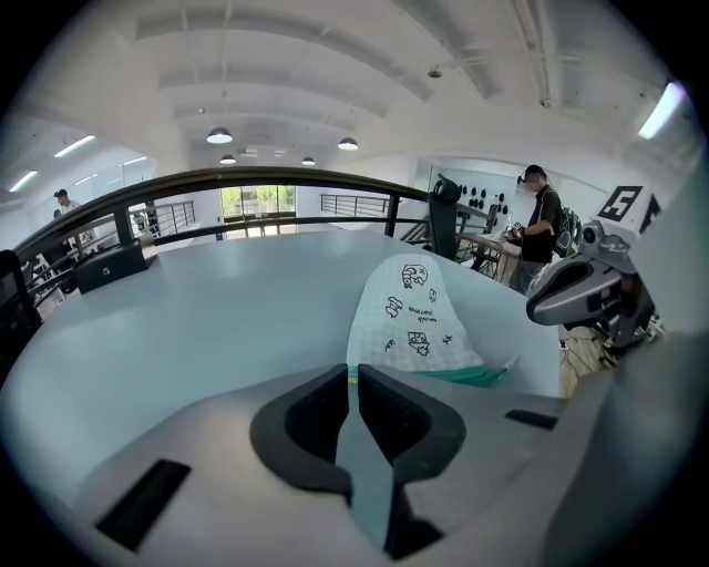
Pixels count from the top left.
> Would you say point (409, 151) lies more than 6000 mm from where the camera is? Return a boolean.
false
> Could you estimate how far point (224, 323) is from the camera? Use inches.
7.5 in from the camera.
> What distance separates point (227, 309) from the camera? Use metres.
The camera is 0.217 m from point (227, 309).
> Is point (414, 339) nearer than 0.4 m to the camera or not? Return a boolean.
true
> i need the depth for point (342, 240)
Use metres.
Looks like 0.620 m.
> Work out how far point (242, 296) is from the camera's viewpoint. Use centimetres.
It's roughly 25.0 cm from the lens.
